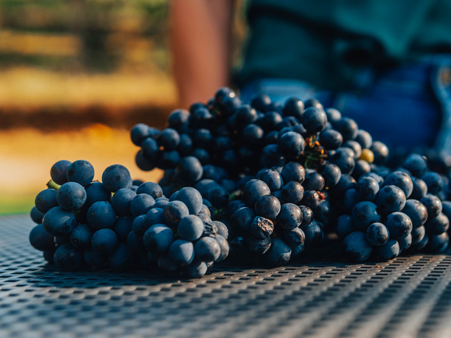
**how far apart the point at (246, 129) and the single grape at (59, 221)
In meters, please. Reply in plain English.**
Approximately 0.10 m.

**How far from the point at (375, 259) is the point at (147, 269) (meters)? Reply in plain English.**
I get 0.11 m.

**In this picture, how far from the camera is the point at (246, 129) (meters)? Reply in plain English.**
The depth is 0.36 m.

